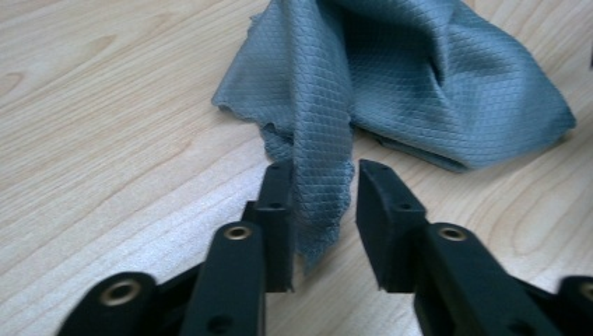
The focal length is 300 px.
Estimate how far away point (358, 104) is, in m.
0.148
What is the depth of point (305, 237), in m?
0.103
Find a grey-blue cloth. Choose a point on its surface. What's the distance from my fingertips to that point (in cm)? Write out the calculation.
Where the fingertips would meet: pixel (322, 188), depth: about 11.4 cm
Grey-blue cloth: pixel (397, 67), depth: about 14.1 cm
Forward = object depth - fingertip depth = 14.1 - 11.4 = 2.7 cm
Right of the fingertips: about 3.8 cm
Down from the fingertips: about -5.4 cm
Distance = sqrt(forward^2 + right^2 + down^2) = sqrt(2.7^2 + 3.8^2 + (-5.4)^2) = 7.1 cm
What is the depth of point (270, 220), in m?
0.073
